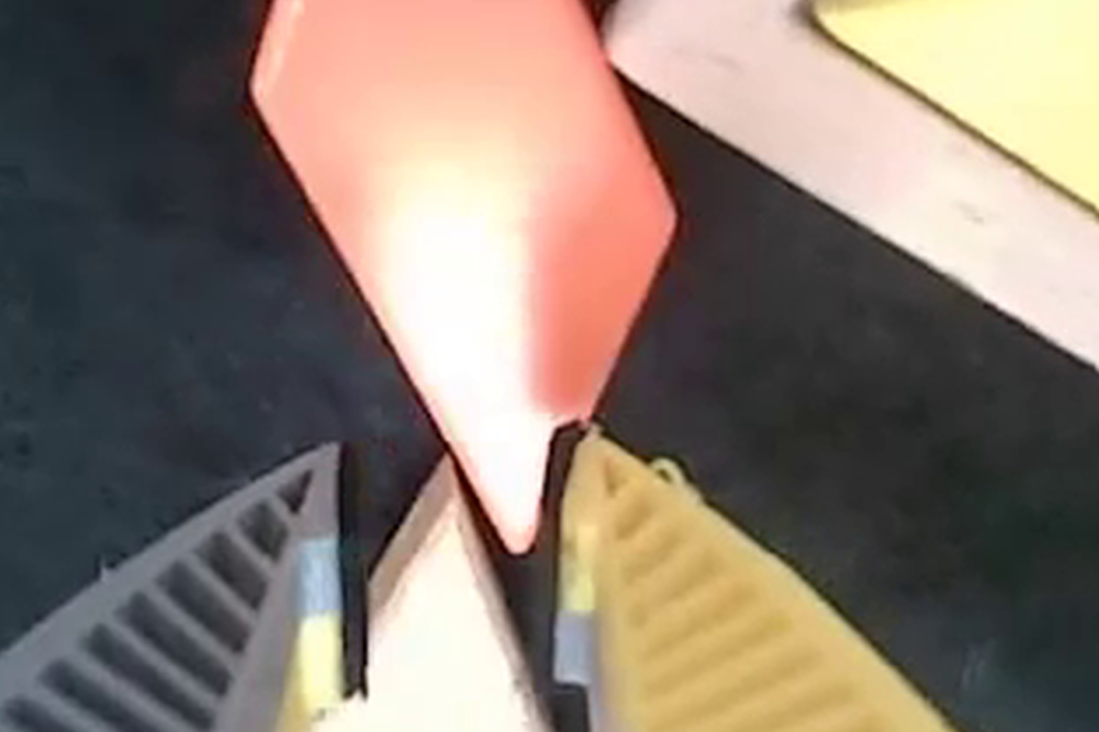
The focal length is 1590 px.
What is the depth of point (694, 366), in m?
0.136
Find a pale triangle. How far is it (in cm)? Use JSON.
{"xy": [439, 712], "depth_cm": 14.9}
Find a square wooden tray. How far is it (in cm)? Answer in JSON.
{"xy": [1041, 222], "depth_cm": 12.6}
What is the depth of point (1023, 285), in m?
0.128
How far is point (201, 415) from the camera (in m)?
0.141
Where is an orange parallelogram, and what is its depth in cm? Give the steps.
Position in the image: (453, 134)
Edge pixels: (289, 164), (591, 26)
Apparent size = √((591 − 289)² + (164 − 26)²) = 332 px
True size ≈ 2.6 cm
Distance = focal length × true size / apparent size = 1590 × 2.6 / 332 = 12.5 cm
